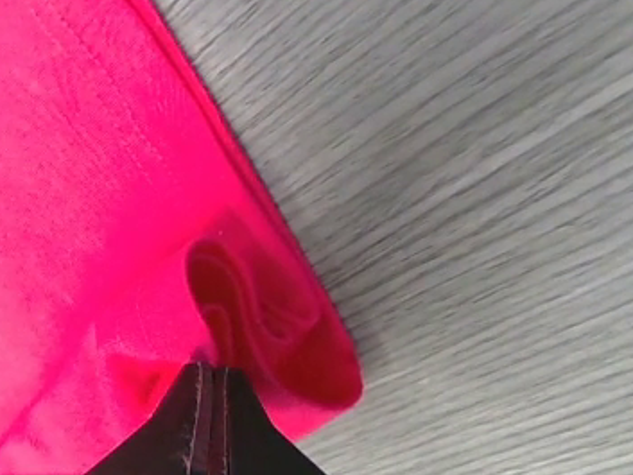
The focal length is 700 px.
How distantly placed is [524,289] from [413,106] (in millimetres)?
42

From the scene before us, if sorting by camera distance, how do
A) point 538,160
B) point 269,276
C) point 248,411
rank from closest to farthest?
point 248,411
point 538,160
point 269,276

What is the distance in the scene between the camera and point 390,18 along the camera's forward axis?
0.139 metres

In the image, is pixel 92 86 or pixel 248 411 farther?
pixel 92 86

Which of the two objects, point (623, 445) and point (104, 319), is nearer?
point (623, 445)

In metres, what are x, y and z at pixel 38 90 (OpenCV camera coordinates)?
(-0.069, -0.036, 0.170)

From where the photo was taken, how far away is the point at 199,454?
3.64 inches

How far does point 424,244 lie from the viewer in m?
0.148

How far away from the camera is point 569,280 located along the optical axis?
14.0cm

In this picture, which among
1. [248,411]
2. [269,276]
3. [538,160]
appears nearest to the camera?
[248,411]

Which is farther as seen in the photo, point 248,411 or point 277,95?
point 277,95

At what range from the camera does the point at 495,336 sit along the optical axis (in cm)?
14.8

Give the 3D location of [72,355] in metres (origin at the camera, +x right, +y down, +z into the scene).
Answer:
(-0.068, 0.033, 0.189)

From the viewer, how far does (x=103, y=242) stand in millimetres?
174

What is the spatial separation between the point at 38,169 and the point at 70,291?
3.3cm

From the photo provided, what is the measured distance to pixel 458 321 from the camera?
0.491 ft

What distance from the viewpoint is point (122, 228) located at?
171 millimetres

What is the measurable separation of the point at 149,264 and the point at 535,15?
98mm

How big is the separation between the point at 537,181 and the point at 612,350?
3.6 cm

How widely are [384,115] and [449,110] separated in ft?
0.041

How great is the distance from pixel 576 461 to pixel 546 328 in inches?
1.17

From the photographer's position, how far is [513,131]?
0.137 metres

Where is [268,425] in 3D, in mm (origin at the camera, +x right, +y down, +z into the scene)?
(-7, 29, 106)
